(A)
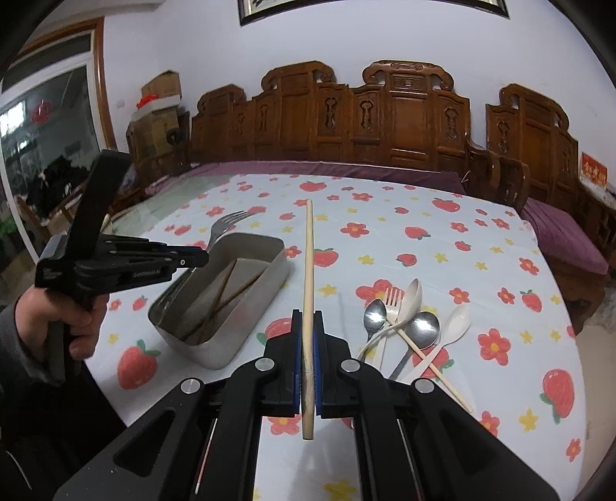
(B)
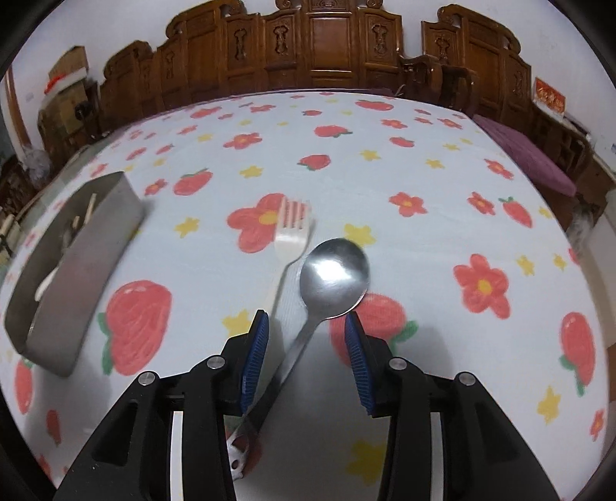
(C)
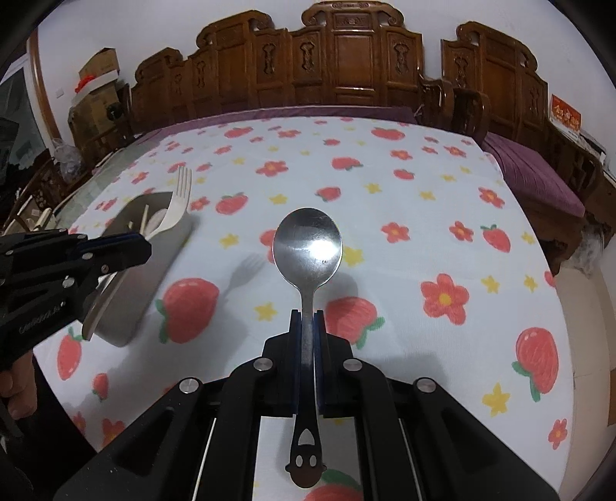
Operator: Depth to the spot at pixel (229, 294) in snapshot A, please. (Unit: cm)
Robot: 34.5
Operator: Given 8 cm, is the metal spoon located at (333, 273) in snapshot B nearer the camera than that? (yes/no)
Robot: no
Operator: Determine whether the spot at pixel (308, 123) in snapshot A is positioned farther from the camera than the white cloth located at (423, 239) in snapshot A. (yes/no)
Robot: yes
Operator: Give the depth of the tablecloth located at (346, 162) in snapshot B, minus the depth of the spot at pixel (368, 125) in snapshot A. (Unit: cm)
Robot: -91.5
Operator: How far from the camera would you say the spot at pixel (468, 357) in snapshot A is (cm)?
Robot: 21.9
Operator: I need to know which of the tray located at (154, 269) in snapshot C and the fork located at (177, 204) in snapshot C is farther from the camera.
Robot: tray
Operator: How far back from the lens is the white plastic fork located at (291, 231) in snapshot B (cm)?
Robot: 17.7
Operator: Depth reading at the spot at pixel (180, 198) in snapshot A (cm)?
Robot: 77.3
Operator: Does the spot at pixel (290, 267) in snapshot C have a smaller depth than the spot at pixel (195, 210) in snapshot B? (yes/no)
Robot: yes
